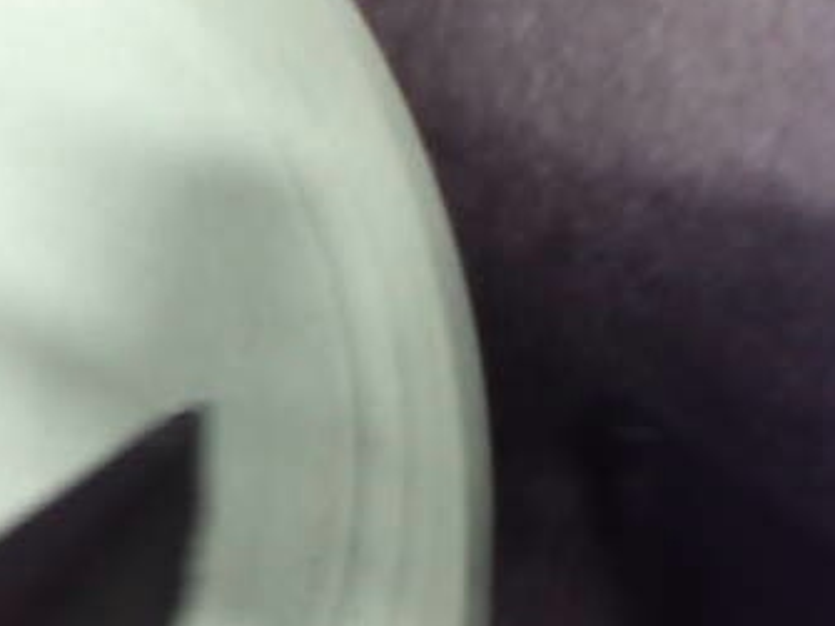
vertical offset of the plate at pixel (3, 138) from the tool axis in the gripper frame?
21 millimetres up
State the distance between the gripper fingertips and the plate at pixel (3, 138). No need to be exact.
82 millimetres
